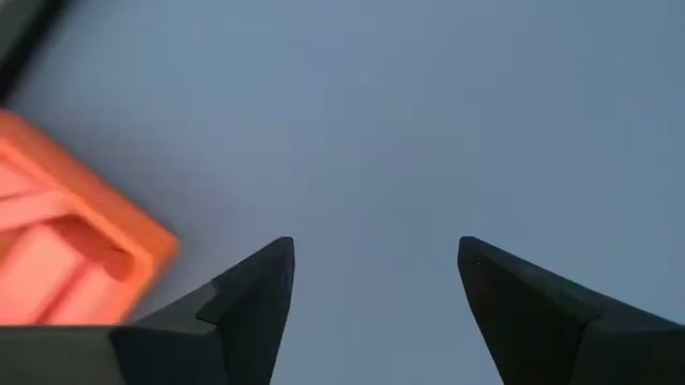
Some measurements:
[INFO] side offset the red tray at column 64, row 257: 156 mm to the left
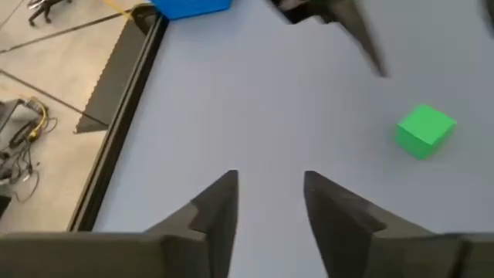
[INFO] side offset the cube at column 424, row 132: 134 mm to the right
